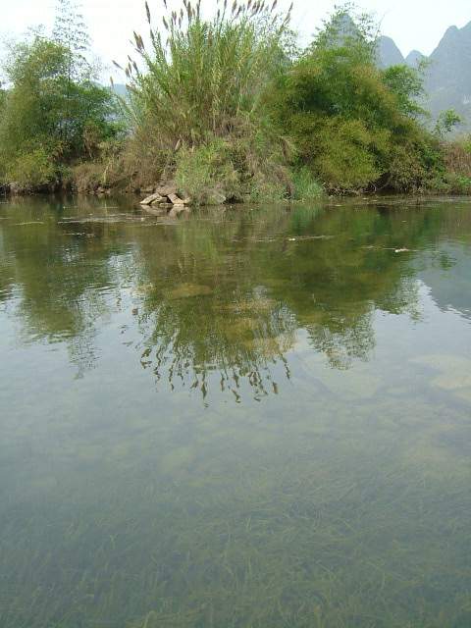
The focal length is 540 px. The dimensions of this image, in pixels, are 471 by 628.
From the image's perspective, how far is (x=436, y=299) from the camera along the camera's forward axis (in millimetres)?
4535

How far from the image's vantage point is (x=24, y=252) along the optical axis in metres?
7.60

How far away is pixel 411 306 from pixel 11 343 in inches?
118

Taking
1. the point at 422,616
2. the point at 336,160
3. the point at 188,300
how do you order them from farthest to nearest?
the point at 336,160
the point at 188,300
the point at 422,616

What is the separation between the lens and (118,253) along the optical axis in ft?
24.1

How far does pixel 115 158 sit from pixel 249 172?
939cm

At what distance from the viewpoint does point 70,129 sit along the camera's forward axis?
90.9ft

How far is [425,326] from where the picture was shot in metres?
3.80

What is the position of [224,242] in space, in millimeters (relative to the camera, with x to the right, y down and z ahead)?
(-168, -1061, 8102)

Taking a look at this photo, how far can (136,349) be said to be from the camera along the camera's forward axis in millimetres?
3424

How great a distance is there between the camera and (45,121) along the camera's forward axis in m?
26.8

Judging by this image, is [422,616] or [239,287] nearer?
[422,616]

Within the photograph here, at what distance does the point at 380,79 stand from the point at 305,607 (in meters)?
23.0

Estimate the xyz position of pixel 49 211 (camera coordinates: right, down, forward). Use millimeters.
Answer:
(-5184, -2859, 15141)

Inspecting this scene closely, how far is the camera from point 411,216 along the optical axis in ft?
39.7

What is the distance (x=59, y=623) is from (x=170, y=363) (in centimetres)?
184

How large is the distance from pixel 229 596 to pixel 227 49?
50.7 ft

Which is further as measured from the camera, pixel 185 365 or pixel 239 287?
pixel 239 287

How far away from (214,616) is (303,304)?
3.16 metres

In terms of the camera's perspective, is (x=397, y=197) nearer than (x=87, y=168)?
Yes

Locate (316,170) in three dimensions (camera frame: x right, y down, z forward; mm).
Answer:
(2968, -5270, 19906)

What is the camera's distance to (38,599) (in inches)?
58.6

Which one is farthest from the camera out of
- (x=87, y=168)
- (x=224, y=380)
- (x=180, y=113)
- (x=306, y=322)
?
(x=87, y=168)
